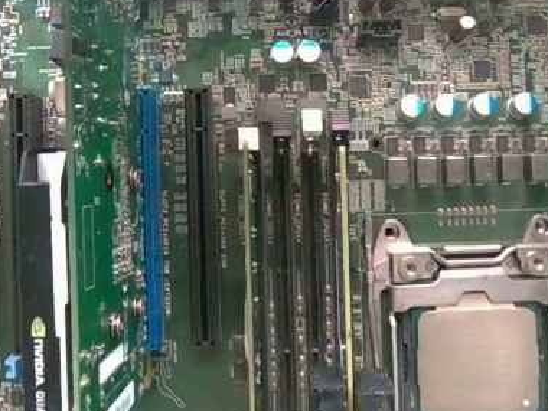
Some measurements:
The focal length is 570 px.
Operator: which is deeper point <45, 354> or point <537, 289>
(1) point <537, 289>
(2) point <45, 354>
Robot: 1
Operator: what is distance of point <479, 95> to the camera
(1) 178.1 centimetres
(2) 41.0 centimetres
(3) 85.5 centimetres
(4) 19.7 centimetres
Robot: 4
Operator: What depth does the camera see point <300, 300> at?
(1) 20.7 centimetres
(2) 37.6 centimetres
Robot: 1
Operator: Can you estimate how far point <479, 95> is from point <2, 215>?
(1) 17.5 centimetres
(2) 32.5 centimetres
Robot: 1
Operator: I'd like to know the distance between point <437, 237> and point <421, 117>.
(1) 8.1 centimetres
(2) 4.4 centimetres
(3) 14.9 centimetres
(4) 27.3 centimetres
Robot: 2
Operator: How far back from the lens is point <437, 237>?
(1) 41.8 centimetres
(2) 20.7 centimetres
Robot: 2
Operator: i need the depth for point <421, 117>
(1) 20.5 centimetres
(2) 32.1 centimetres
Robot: 1
